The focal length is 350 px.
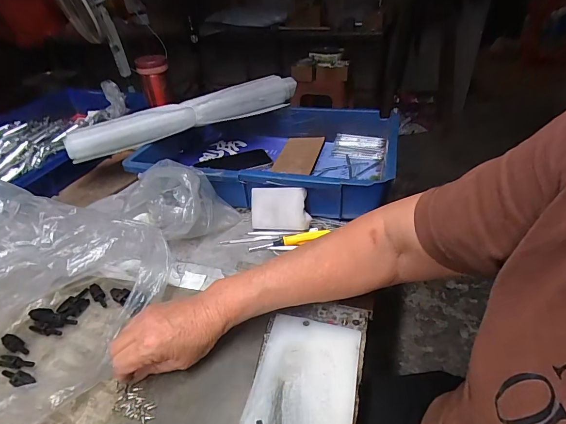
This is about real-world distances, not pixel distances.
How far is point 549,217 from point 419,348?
0.968 m

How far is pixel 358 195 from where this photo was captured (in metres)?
0.486

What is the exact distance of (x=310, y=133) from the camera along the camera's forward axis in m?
0.727

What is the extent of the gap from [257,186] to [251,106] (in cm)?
23.0

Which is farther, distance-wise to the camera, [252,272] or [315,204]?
[315,204]

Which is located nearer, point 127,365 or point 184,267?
point 127,365

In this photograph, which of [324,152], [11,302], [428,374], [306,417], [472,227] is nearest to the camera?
[472,227]

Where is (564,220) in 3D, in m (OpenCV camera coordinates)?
(0.158, 0.005, 0.197)

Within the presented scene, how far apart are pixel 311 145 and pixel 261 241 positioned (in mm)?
288

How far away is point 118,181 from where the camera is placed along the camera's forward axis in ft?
2.159

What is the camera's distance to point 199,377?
346mm

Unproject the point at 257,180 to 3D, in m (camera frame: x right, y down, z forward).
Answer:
(-0.037, -0.046, 0.506)

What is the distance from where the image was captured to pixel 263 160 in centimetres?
66.7

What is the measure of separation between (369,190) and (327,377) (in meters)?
0.247

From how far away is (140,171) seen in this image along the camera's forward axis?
22.10 inches

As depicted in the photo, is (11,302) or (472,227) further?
(11,302)

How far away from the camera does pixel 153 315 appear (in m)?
0.331

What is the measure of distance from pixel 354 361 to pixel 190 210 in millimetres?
278

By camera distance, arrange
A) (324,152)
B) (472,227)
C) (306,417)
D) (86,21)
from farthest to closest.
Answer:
(86,21)
(324,152)
(306,417)
(472,227)

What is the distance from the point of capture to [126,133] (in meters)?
0.584

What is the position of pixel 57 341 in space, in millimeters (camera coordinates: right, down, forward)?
(-247, 143, 384)

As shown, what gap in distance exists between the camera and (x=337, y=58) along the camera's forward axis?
5.062ft

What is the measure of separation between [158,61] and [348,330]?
23.28 inches
